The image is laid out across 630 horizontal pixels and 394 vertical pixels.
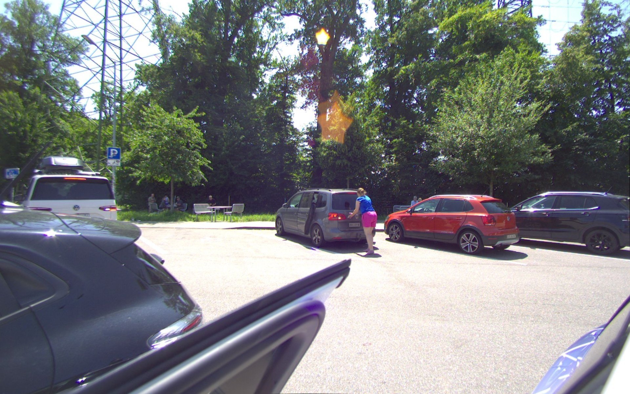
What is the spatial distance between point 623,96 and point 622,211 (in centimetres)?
2120

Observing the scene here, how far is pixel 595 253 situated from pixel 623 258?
563 mm

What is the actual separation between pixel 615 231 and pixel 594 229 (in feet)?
1.44

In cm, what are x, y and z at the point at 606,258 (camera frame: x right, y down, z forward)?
(693, 147, 763)

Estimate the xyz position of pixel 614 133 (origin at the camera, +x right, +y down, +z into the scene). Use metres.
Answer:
(18.16, -3.41, 19.46)

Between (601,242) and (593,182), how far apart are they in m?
13.8

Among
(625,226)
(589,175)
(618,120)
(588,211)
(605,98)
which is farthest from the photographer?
(605,98)

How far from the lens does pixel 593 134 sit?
773 inches

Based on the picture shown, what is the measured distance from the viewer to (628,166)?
20.4 meters

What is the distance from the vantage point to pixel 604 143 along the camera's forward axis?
60.1ft

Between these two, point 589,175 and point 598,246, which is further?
point 589,175

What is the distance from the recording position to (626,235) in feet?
26.3

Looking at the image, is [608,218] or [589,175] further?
[589,175]

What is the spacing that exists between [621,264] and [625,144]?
18.8m

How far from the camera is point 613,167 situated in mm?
20453

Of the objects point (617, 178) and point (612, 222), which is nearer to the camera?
point (612, 222)

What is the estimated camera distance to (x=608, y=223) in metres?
8.28

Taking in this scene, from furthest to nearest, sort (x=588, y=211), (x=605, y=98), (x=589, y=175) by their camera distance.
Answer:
(x=605, y=98)
(x=589, y=175)
(x=588, y=211)

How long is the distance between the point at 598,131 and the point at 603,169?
7.66 ft

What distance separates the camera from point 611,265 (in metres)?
6.82

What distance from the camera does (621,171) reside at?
19461 mm

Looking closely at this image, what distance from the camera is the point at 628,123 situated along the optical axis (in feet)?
71.2

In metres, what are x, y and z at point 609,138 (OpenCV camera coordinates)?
(18.37, -3.22, 20.03)
